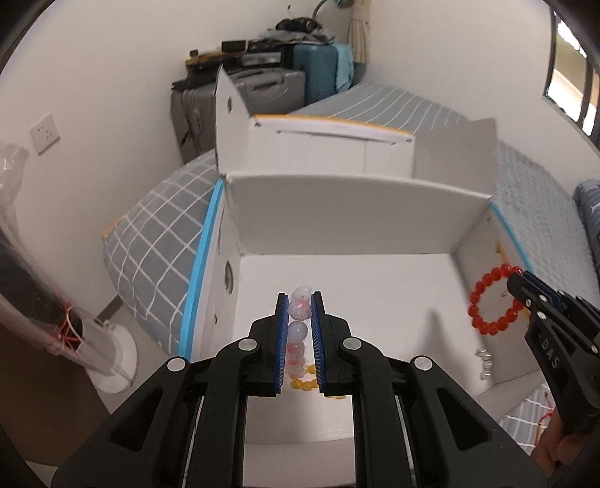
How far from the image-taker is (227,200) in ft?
0.694

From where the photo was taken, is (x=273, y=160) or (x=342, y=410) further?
(x=273, y=160)

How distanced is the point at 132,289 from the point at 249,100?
1.921ft

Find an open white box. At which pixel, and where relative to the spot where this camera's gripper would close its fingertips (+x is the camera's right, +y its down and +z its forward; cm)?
(356,225), offset (6.7, -5.9, 12.7)

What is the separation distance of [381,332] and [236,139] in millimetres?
291

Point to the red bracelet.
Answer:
(491, 308)

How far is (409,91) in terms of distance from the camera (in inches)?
35.50

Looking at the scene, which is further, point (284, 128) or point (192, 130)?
point (192, 130)

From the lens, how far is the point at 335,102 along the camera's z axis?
0.749 m

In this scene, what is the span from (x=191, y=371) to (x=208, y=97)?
635 mm

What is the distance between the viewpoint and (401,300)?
0.860 feet

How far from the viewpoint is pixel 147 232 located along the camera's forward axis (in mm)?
302

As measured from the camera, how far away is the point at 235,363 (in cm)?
6.4

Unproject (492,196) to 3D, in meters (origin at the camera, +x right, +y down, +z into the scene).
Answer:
(0.260, -0.067, 0.223)

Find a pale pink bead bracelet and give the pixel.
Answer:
(298, 334)

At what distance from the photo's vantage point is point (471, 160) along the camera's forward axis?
25.9cm

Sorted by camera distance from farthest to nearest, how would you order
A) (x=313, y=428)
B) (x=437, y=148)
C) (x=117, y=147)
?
(x=117, y=147)
(x=437, y=148)
(x=313, y=428)

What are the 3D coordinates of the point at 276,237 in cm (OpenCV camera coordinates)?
(-2.6, -1.1, 26.7)

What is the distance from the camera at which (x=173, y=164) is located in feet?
2.403

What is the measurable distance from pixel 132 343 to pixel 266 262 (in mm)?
799
